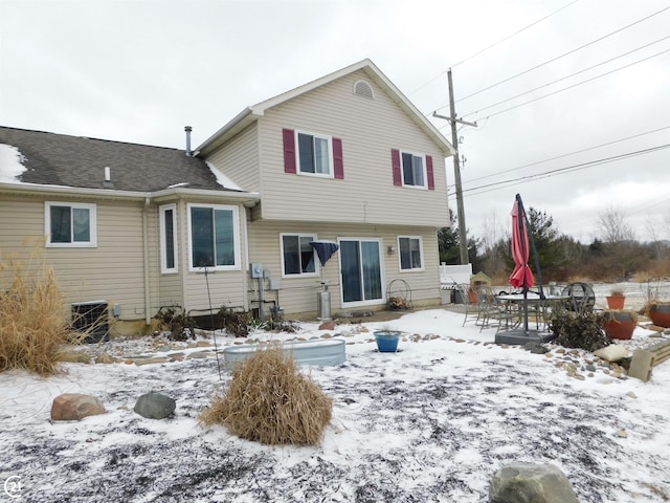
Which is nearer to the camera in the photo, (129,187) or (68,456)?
(68,456)

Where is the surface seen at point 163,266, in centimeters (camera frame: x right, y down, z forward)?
(-383, 34, 915)

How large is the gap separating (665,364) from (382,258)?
7.75 meters

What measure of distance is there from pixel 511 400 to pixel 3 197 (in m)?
9.13

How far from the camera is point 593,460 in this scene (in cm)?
276

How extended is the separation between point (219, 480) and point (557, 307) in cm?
638

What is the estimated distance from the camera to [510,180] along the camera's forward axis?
757 inches

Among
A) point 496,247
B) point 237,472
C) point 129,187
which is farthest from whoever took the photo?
point 496,247

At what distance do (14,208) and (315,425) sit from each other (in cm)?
803

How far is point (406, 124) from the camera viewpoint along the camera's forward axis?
12945 mm

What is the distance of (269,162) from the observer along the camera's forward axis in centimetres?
991

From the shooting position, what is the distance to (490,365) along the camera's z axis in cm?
524

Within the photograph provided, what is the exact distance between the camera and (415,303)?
43.3 ft

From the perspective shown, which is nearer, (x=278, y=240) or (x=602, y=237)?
(x=278, y=240)

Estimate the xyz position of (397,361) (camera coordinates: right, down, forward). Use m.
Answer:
(0.84, 1.47, 5.51)

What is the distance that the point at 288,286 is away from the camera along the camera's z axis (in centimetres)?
1064

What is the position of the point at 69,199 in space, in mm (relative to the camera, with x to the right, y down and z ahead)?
(-5387, -1052, 8305)

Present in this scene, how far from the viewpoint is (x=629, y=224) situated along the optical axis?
34812mm

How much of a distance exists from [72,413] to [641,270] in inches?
1079

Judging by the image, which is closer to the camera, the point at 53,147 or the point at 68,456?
the point at 68,456

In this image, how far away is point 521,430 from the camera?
321cm

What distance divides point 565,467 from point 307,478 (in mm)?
1674

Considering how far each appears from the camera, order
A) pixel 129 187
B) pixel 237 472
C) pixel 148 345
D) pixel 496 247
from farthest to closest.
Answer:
pixel 496 247 → pixel 129 187 → pixel 148 345 → pixel 237 472
